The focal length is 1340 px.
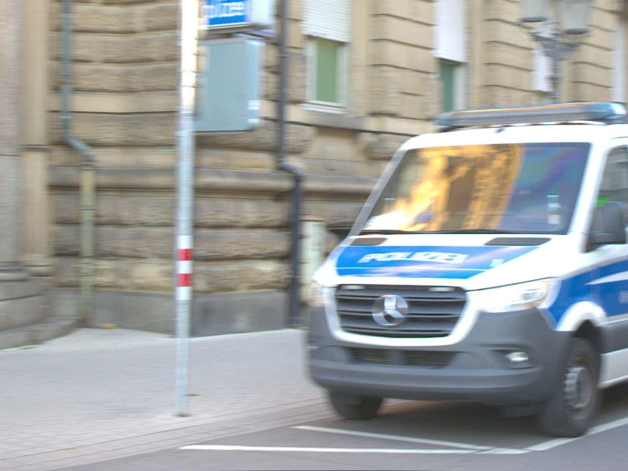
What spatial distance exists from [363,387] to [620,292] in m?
2.05

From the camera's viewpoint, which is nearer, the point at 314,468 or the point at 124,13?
the point at 314,468

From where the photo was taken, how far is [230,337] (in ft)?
53.0

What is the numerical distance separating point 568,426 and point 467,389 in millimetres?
816

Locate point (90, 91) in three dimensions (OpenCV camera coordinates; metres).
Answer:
(-2.77, -1.78, 16.69)

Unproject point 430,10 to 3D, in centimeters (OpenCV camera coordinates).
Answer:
(177, -339, 2038)

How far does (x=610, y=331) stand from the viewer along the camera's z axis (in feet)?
31.1

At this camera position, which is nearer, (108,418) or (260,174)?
(108,418)

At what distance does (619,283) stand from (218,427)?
3.12 m

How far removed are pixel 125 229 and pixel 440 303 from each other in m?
8.51

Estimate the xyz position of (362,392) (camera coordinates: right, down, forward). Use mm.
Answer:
(327, 1043, 9008)

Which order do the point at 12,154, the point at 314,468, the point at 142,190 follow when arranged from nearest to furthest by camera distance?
the point at 314,468
the point at 12,154
the point at 142,190

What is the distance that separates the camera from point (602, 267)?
9469mm

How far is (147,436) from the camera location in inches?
375

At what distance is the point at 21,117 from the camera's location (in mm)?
14957

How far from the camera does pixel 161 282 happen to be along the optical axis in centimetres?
1631

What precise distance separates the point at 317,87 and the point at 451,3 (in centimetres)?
490

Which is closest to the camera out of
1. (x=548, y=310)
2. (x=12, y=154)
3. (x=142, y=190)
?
(x=548, y=310)

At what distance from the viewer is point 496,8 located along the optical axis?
22563mm

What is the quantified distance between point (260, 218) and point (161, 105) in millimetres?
1830

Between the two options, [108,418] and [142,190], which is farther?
[142,190]

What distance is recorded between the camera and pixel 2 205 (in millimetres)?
14857

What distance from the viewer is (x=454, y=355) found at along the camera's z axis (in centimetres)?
886
